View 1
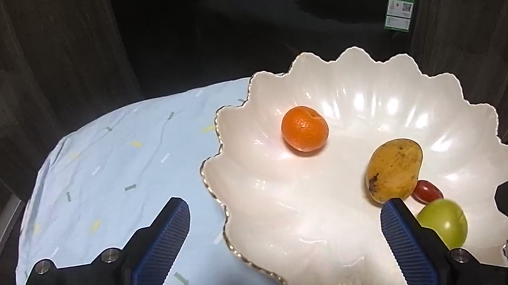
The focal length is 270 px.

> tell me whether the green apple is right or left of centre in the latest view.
right
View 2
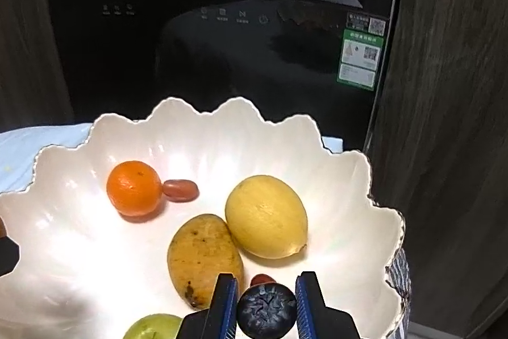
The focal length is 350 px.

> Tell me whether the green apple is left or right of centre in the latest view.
left
